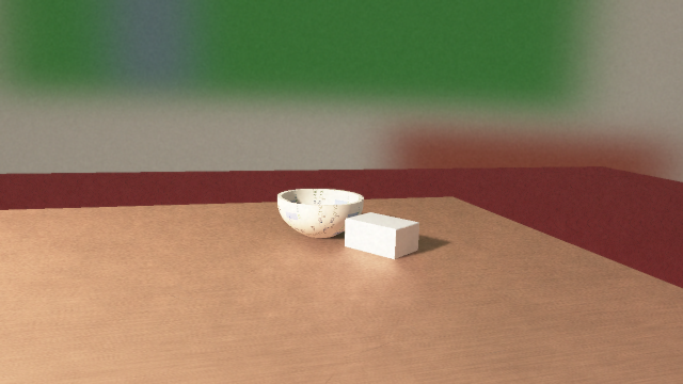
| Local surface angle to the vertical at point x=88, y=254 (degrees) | 90 deg |
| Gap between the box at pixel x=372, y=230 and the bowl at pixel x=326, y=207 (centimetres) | 0.5 centimeters |
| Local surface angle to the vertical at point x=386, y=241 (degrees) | 0 deg |
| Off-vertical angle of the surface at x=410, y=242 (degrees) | 0 deg |
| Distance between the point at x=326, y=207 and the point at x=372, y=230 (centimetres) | 5.8 centimeters |
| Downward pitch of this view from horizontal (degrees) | 11 deg |
